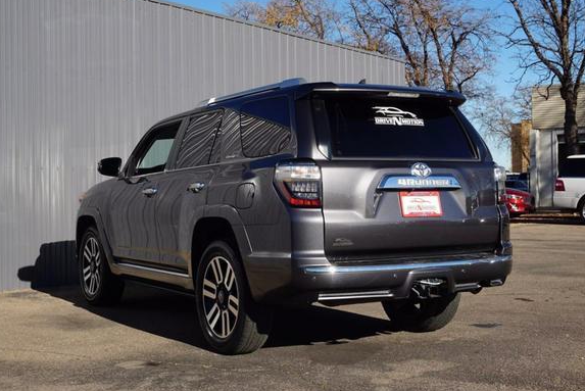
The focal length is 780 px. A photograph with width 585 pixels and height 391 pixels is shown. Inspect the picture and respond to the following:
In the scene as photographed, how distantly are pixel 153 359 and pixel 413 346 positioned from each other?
1932mm

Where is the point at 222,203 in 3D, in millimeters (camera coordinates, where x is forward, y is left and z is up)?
(5639, 510, -59)

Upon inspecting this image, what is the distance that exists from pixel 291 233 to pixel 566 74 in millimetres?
24834

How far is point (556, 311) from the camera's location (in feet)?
24.1

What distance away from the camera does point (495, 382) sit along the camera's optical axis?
475 centimetres

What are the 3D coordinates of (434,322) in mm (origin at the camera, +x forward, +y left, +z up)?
(6408, -1162, -1036)

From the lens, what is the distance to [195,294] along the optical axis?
240 inches

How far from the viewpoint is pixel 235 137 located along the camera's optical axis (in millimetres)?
5952

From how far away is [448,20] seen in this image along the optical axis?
36.6 metres

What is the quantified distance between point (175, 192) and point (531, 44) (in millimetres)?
24044

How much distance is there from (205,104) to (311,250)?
7.52 ft

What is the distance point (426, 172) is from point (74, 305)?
4728 millimetres

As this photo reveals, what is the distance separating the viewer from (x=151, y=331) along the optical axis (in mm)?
6794

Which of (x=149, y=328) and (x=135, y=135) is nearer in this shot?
(x=149, y=328)

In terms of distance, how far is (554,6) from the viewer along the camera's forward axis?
89.8 ft

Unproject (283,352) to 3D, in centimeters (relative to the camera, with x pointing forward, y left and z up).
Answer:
(573, 7, -115)

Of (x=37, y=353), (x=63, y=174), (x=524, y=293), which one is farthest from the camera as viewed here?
(x=63, y=174)

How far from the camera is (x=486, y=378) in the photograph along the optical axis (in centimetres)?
485

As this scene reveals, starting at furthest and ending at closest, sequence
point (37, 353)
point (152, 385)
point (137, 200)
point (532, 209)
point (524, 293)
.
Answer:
point (532, 209) > point (524, 293) > point (137, 200) > point (37, 353) > point (152, 385)

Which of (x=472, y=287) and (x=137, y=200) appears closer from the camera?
(x=472, y=287)

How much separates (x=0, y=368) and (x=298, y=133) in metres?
2.68

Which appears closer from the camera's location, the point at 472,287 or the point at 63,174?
the point at 472,287

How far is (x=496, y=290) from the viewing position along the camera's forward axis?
8.89 meters
